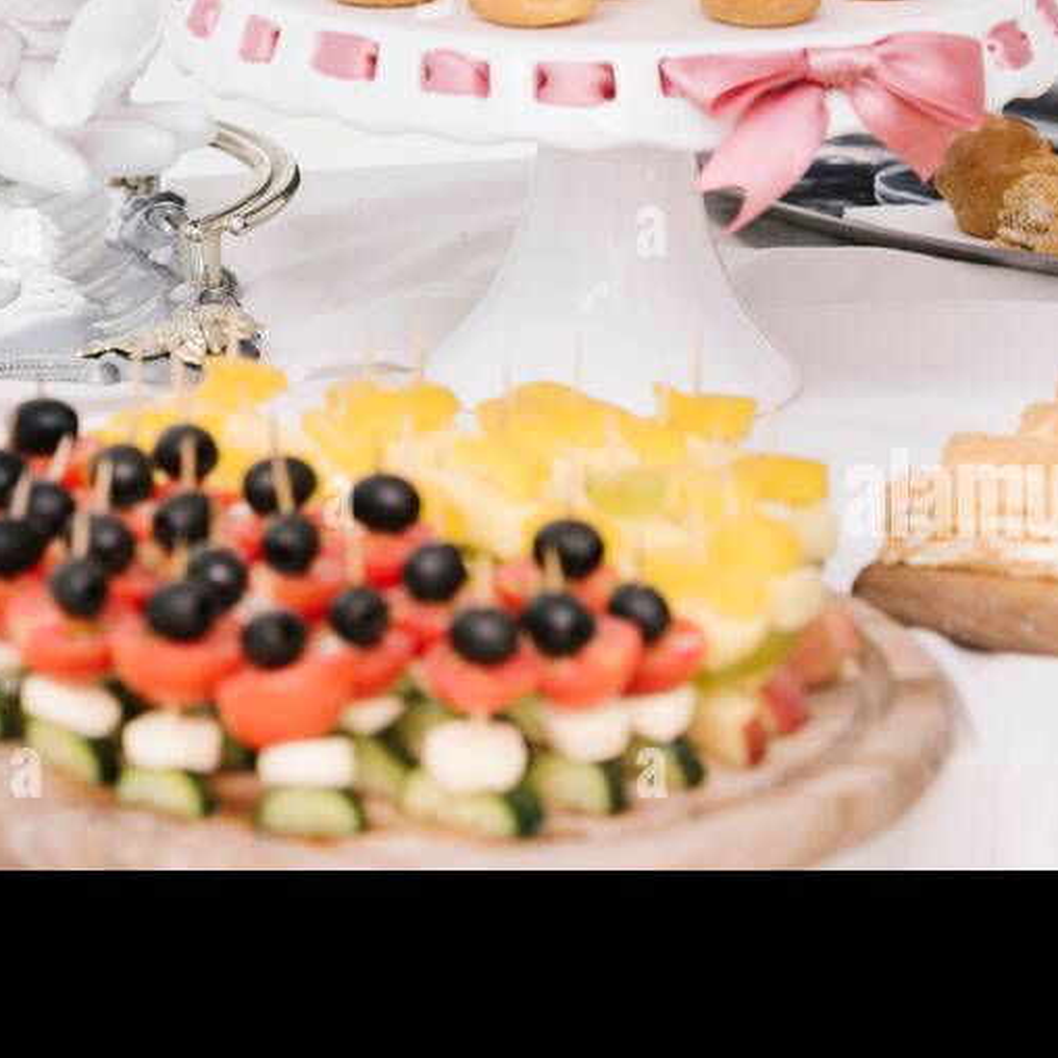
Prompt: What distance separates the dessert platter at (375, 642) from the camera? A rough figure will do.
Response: roughly 119 cm

